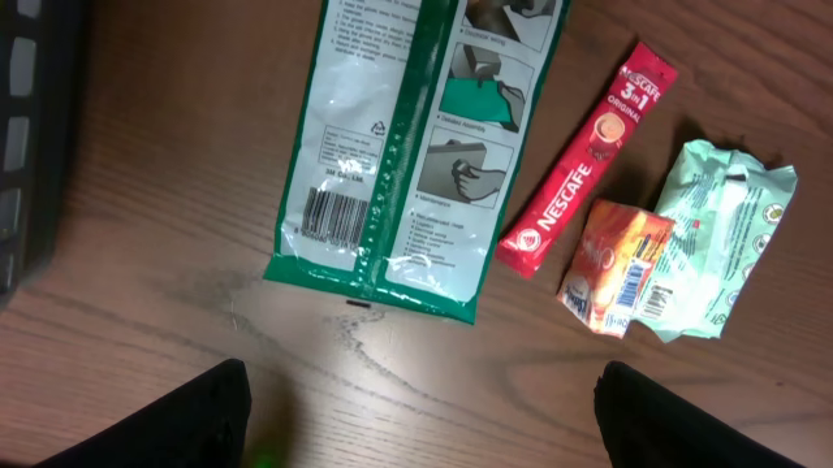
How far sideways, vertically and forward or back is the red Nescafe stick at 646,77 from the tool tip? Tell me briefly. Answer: You'd move 14 cm right, 5 cm up and 20 cm forward.
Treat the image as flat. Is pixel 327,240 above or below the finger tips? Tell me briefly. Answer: Pixel 327,240 appears above the finger tips in the image.
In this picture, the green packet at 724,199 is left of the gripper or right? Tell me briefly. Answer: Hmm, right.
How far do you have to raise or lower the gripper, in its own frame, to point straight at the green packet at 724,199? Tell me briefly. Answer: Move the gripper 2 cm down.
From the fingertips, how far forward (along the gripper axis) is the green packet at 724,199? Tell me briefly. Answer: Approximately 17 cm.
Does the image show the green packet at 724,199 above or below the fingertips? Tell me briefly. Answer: The green packet at 724,199 appears above the fingertips in the image.
